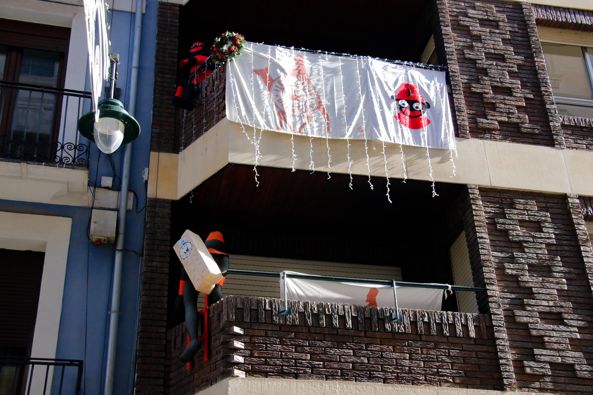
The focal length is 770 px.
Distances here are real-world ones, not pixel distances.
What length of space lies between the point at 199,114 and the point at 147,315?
289 centimetres

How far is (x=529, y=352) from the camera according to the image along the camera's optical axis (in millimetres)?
9211

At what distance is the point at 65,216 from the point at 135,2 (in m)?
3.68

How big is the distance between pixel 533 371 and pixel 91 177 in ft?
20.1

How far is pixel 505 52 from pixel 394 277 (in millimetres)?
3790

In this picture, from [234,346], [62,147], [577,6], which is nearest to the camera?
[234,346]

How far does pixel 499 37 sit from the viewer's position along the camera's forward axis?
38.4 ft

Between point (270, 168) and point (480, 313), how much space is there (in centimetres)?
322

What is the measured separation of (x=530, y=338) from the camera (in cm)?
931

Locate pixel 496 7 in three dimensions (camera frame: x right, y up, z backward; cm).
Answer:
(315, 299, -1204)

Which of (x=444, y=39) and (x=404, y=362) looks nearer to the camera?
(x=404, y=362)

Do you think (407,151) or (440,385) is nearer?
(440,385)

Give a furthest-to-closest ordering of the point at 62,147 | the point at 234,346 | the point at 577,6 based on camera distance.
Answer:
the point at 577,6, the point at 62,147, the point at 234,346

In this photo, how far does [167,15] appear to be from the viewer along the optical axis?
11383 millimetres

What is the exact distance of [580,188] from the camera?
10609 millimetres

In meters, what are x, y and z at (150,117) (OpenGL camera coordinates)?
(-2.07, 1.14, -10.86)

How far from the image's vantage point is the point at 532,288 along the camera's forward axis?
31.7ft

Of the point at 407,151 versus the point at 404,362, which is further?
the point at 407,151

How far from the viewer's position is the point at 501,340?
918 cm

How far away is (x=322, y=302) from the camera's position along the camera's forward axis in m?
8.93

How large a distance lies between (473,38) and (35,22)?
6.54 m

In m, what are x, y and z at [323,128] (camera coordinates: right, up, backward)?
(0.36, 0.90, -10.05)

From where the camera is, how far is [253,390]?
8023mm
